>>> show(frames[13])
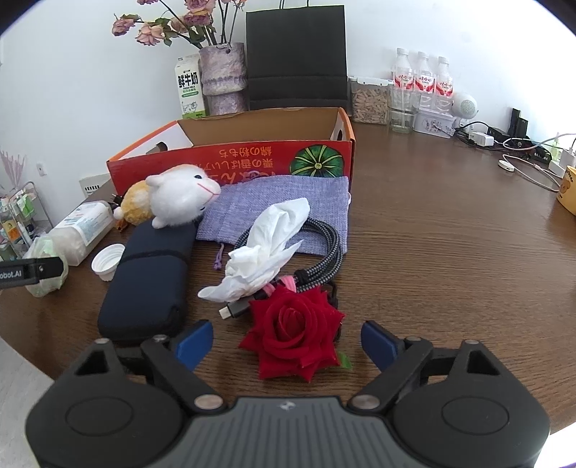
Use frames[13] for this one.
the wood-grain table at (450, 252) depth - 22.8 cm.
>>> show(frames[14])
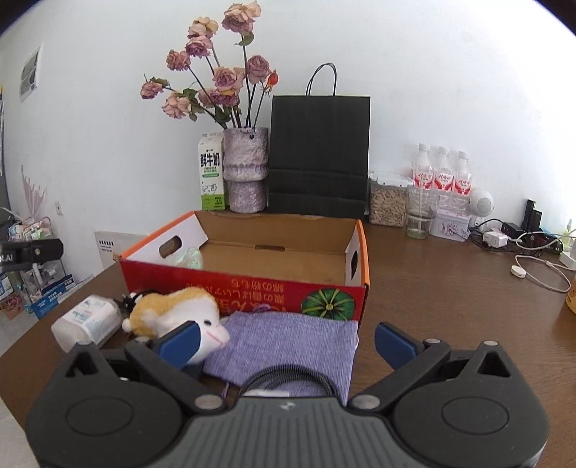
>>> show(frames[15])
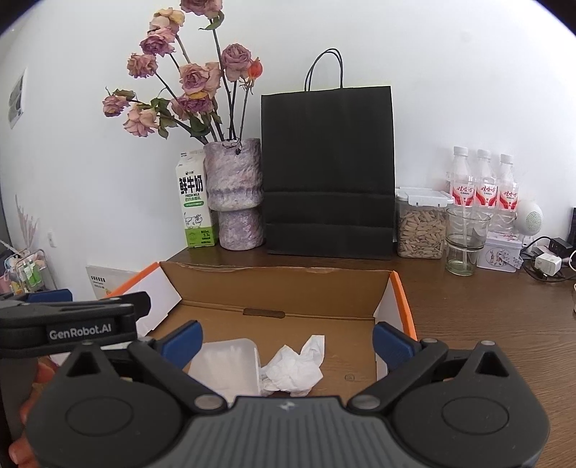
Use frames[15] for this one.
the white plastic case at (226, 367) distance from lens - 21.6 cm.
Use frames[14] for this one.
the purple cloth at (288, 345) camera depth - 26.7 cm.
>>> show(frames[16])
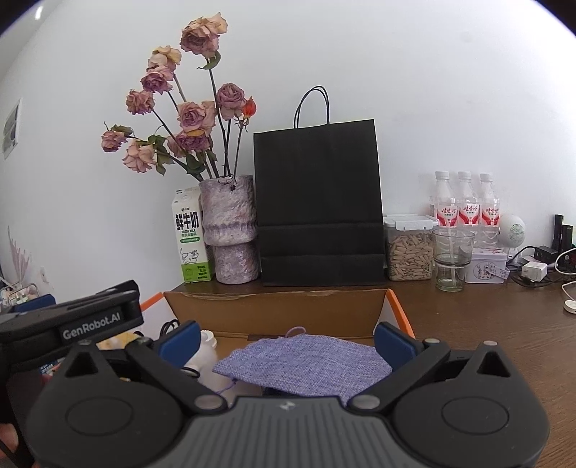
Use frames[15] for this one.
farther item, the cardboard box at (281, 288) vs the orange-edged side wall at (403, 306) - The cardboard box.
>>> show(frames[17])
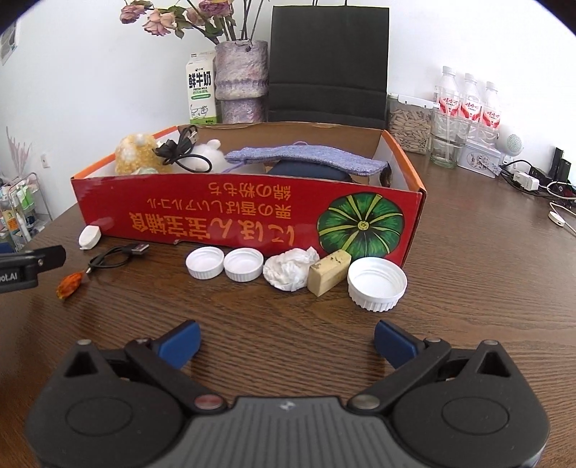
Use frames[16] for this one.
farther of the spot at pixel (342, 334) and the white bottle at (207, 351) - The spot at pixel (342, 334).
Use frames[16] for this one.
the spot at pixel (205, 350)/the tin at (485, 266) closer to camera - The spot at pixel (205, 350).
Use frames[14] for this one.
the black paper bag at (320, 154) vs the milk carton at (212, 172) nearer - The black paper bag.
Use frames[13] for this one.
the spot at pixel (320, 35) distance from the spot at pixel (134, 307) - 68.1 cm.
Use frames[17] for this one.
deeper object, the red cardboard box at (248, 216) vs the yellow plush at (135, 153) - The yellow plush.
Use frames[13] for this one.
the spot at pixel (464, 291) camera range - 19.1 cm.
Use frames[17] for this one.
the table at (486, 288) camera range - 18.6 cm.
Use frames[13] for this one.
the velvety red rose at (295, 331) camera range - 14.3 cm.
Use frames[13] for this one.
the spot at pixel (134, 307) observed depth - 16.5 cm.
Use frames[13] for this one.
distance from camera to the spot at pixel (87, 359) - 6.5 cm.
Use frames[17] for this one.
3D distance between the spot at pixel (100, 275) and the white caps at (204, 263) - 10.6 cm.
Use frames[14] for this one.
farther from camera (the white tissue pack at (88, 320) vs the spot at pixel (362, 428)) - The white tissue pack at (88, 320).
